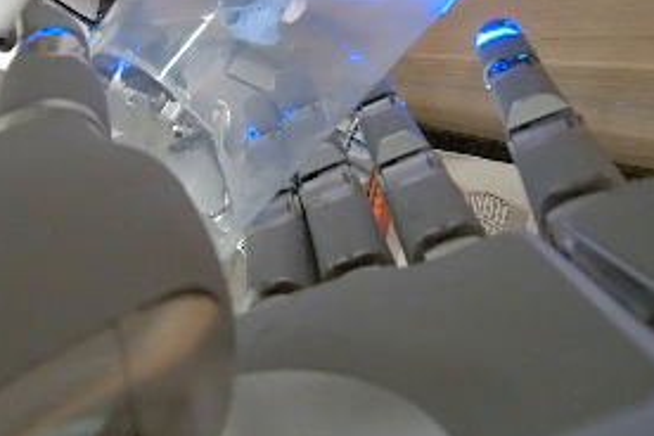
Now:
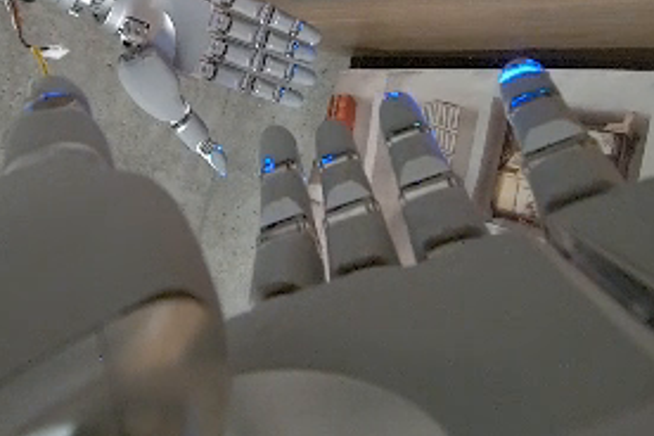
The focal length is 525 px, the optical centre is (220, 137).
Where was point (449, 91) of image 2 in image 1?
[497, 185]
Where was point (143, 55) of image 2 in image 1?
[192, 148]
